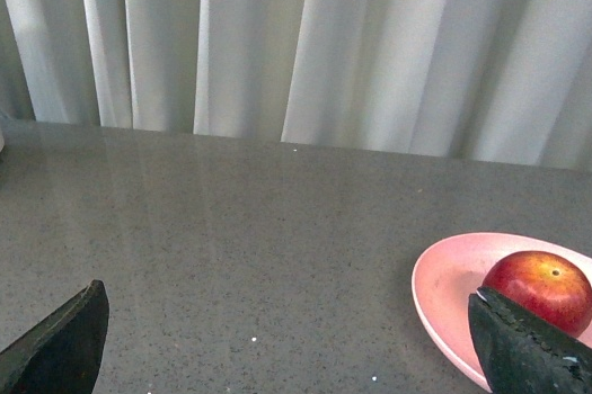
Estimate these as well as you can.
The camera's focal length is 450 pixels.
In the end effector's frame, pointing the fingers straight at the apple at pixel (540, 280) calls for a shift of 23.3 cm right and 16.4 cm down.
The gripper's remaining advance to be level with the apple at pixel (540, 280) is 20.5 cm.
